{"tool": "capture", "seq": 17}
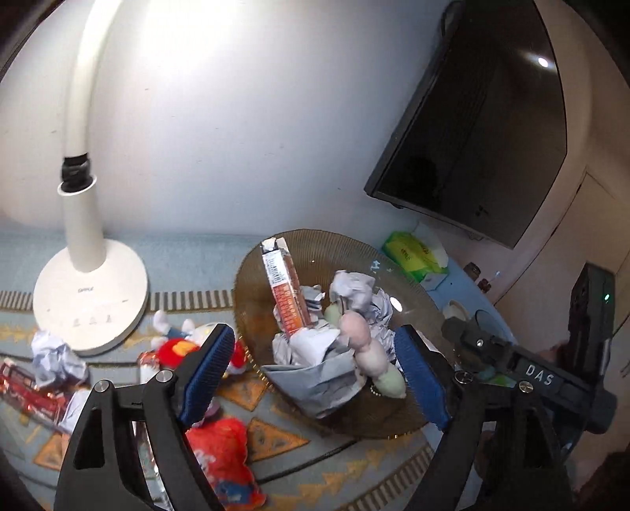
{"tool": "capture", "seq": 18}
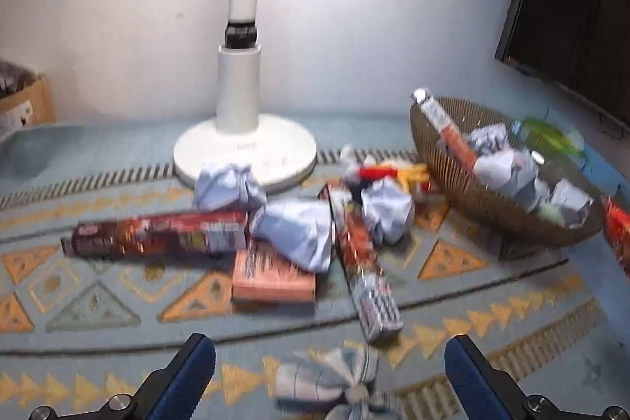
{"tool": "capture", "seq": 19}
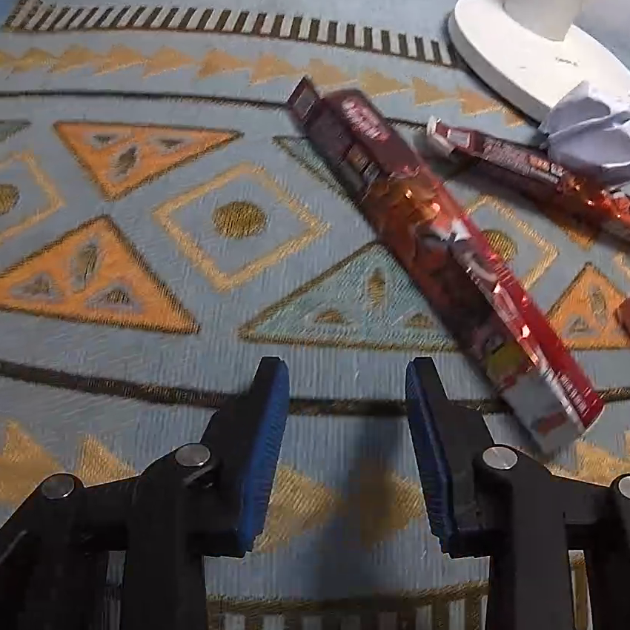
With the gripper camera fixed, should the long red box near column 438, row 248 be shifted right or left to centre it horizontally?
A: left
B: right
A
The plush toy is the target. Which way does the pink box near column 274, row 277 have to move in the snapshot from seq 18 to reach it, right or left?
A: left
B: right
B
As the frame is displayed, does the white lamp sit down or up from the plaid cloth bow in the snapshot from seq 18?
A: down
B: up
B
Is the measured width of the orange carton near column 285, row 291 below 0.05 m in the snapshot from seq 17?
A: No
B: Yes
B
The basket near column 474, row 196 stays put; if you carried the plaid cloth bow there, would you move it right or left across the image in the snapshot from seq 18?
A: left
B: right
B
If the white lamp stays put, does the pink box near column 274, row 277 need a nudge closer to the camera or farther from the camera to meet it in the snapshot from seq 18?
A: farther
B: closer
A
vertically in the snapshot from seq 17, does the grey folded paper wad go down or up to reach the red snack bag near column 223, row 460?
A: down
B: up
A
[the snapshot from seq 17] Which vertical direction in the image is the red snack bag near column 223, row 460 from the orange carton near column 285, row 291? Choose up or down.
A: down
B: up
A
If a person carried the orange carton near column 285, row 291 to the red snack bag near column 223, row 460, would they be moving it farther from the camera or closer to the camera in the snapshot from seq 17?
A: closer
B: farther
A
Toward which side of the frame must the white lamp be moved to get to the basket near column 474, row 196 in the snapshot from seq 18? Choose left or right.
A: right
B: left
A
